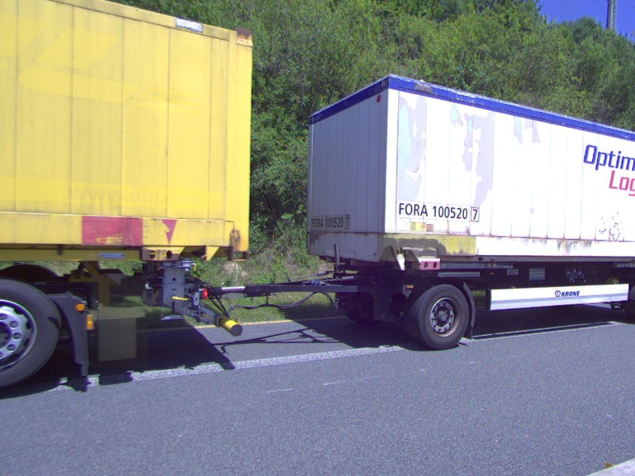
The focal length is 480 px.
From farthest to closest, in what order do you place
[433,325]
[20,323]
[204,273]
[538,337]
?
1. [433,325]
2. [538,337]
3. [204,273]
4. [20,323]

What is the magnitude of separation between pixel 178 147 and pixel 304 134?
1370mm

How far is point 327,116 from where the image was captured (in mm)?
5683

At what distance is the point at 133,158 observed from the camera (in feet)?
16.0

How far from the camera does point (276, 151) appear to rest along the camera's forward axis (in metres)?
5.47

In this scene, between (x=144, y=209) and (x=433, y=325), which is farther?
(x=433, y=325)

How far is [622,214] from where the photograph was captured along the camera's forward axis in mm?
7962

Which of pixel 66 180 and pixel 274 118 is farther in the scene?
pixel 274 118

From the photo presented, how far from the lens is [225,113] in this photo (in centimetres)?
524

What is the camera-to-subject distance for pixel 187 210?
5118 mm

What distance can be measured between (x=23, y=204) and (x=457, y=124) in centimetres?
495

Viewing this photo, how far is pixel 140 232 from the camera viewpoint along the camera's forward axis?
4953 mm

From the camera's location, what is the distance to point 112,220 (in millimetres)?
4835

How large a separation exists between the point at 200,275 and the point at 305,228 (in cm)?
137

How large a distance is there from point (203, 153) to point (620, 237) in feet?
23.5

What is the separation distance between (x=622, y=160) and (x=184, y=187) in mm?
7394

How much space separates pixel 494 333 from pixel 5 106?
625cm

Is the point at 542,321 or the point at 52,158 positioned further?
the point at 542,321

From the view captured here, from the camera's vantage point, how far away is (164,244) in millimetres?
5132

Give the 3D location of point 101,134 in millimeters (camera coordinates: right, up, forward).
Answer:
(-1986, 933, 4821)

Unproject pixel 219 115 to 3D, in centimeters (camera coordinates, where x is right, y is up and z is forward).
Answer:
(-100, 122, 519)

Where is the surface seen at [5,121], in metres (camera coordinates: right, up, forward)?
(-2.63, 0.95, 4.51)

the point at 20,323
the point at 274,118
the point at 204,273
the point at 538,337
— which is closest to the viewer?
the point at 20,323
